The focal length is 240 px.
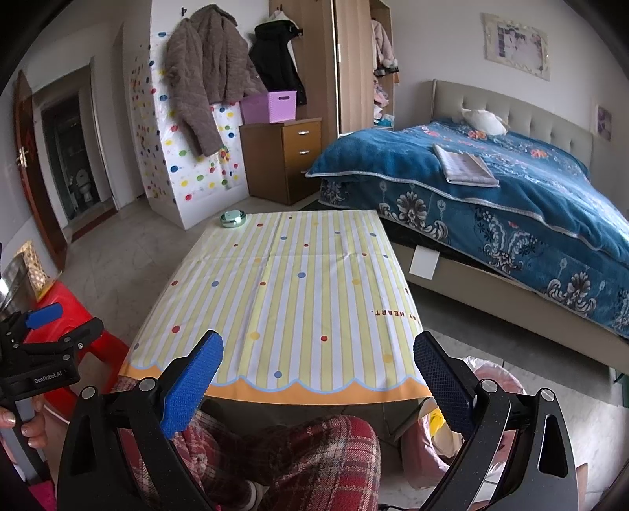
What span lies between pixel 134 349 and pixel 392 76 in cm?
260.4

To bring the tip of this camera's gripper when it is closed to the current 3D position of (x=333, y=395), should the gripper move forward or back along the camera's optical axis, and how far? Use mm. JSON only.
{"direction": "forward", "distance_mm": 113}

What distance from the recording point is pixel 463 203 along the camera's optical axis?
49.3 cm

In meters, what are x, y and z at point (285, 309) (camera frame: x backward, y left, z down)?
(-0.340, 0.045, 0.060)

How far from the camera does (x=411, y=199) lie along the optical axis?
1.923 feet

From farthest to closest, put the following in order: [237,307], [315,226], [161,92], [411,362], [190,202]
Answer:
[190,202], [161,92], [315,226], [237,307], [411,362]

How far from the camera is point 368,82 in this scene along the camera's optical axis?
57.65 inches

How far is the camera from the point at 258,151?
4.664 ft

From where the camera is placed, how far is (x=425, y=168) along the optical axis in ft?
1.665

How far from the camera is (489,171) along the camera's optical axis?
0.466 m

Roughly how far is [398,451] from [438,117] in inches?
93.21

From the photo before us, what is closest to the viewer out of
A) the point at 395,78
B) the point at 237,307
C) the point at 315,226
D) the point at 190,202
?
the point at 237,307

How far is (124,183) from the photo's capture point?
1.940 metres

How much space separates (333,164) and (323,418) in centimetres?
58.6

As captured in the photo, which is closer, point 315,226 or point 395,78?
point 315,226

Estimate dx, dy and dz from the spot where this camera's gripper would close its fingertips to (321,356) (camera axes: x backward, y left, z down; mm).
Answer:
(-149, -4, 71)

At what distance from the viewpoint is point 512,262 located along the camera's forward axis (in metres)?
0.477

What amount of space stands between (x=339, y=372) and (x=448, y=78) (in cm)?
254.8

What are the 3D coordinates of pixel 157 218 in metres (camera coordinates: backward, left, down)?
(-1.599, 1.277, -0.388)

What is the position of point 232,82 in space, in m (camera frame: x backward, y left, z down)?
(-1.077, 0.515, -1.110)

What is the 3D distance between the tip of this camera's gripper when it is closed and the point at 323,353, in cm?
16.6

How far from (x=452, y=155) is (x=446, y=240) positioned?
0.892ft

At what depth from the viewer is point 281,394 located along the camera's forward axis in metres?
0.243

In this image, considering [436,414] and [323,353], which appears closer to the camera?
[323,353]

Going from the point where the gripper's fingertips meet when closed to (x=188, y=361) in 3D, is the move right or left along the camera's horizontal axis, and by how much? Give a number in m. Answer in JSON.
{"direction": "left", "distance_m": 0.051}

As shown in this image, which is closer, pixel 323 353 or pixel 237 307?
pixel 323 353

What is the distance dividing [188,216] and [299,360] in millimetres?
1427
